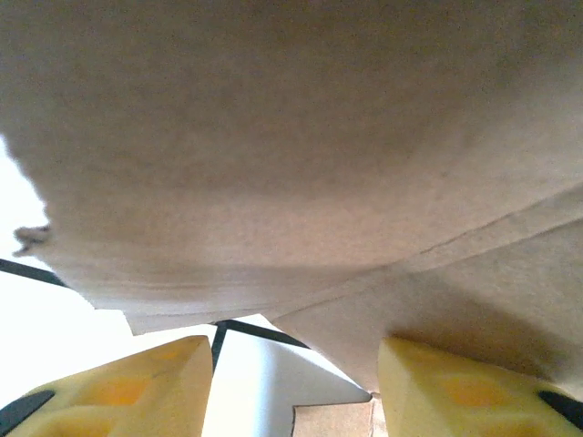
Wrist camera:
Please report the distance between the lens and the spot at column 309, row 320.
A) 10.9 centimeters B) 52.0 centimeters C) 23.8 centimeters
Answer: A)
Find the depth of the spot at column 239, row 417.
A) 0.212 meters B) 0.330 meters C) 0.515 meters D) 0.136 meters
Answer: D)
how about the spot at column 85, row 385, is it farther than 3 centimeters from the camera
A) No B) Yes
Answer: B)
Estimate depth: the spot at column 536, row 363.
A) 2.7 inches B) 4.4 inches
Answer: A)
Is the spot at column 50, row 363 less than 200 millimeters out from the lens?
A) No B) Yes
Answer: B)
